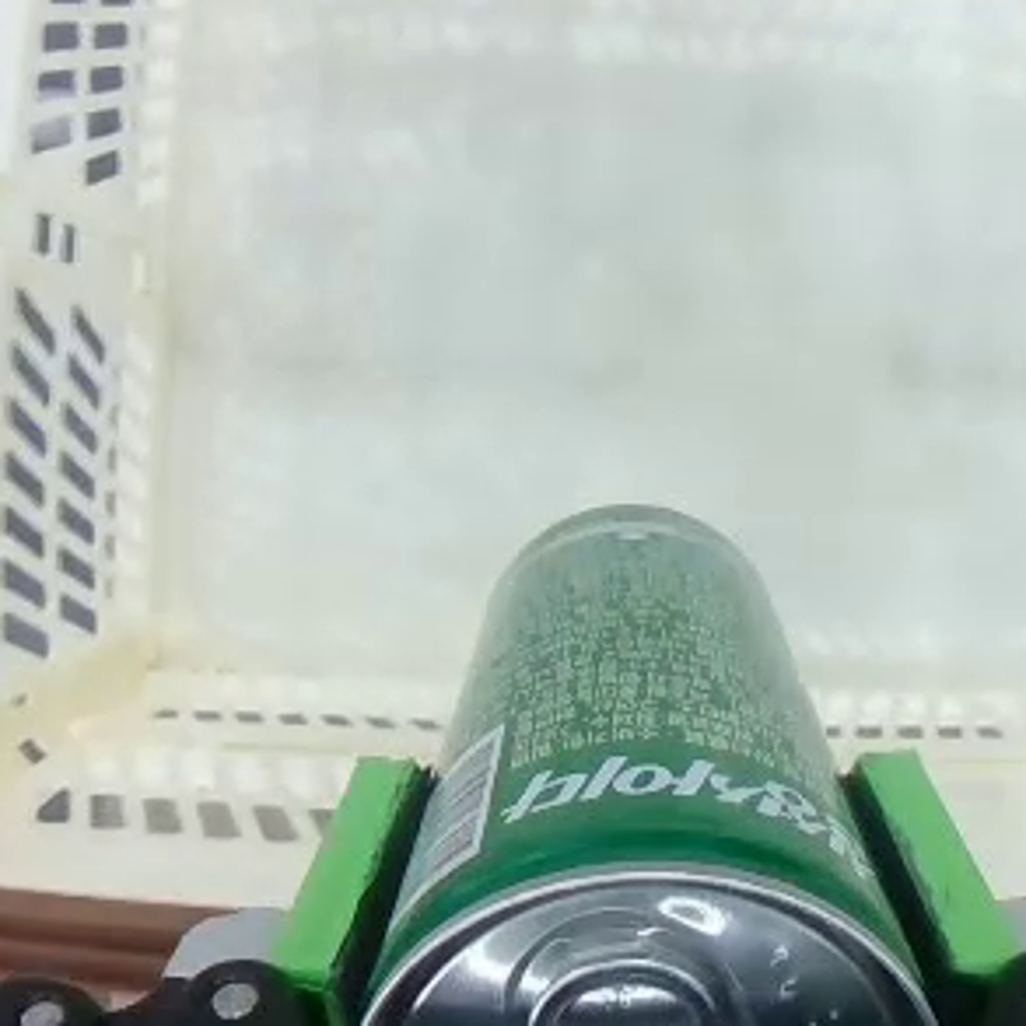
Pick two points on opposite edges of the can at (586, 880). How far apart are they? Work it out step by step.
Actual size ≈ 4.2 cm
Edges: (404, 880), (877, 880)
Size in pixels = 877 - 404 = 473 px
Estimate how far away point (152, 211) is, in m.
0.341
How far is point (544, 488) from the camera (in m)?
0.372
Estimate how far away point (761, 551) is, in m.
0.376
